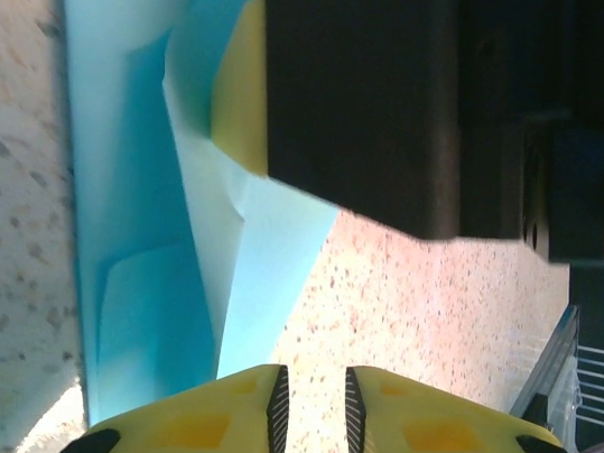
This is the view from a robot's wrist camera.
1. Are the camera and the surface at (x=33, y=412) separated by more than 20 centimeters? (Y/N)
N
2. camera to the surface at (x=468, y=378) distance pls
28.7 centimeters
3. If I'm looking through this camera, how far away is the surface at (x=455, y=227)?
6.9 centimeters
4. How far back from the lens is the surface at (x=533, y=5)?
6.0 centimeters
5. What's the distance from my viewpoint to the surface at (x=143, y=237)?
10.7 centimeters
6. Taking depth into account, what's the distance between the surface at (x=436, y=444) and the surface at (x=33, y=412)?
8.1 centimeters
